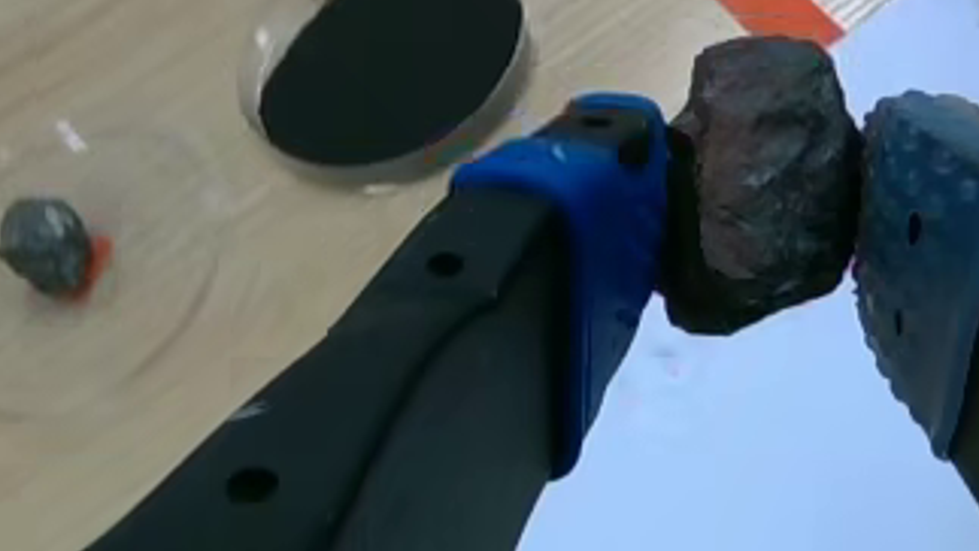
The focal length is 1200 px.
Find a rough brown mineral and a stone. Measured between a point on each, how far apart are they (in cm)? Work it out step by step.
Rough brown mineral: pixel (762, 213), depth ≈ 12.3 cm
Stone: pixel (43, 234), depth ≈ 32.6 cm
Offset across the image ≈ 17.6 cm
Depth offset = 32.6 - 12.3 = 20.3 cm
Distance = √(offset across the image² + depth offset²) = √(17.6² + 20.3²) = 26.9 cm
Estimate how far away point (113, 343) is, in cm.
32.7
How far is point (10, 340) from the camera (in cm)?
33.4
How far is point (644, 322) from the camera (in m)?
0.298
